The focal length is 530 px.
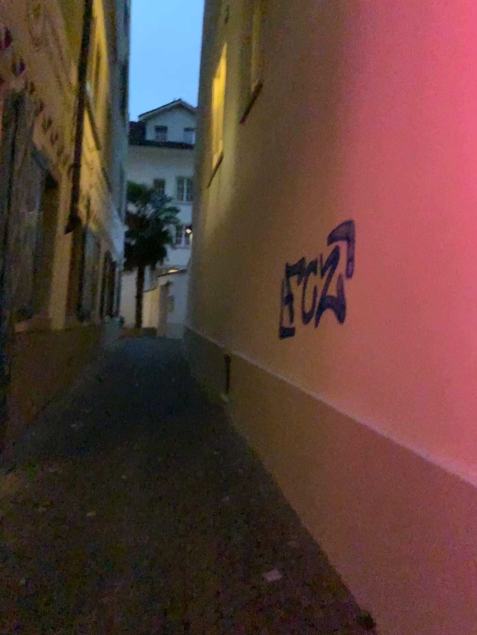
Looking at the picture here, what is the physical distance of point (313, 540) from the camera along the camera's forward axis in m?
2.90

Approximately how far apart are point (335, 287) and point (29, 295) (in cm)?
285

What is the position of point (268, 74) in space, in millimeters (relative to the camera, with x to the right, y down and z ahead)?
(284, -2180, 4848)

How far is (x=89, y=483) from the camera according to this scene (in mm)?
3775

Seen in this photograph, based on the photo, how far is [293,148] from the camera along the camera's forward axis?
390cm

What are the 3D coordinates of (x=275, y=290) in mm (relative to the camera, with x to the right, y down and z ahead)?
(306, -163, 4203)

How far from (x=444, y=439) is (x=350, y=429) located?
78cm

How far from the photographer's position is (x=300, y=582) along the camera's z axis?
251 centimetres

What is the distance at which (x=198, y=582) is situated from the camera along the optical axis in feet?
8.28

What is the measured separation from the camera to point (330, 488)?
278 centimetres

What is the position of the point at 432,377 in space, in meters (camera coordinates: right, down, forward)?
(0.70, 0.24, 1.88)

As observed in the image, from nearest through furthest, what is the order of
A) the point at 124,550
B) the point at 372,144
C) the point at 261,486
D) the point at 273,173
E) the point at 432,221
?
the point at 432,221 → the point at 372,144 → the point at 124,550 → the point at 261,486 → the point at 273,173

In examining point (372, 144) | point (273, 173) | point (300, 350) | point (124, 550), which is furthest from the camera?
point (273, 173)

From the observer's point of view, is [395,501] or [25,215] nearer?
[395,501]

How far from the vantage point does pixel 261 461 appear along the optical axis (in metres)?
4.26

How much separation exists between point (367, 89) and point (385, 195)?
0.64m

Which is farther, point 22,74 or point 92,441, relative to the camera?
point 92,441

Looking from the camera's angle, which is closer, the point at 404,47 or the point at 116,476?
the point at 404,47

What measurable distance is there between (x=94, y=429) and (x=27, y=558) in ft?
7.77

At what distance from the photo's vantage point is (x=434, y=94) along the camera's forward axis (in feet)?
6.42

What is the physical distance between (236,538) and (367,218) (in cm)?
190

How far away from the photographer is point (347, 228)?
9.15ft

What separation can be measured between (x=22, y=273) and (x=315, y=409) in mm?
2527
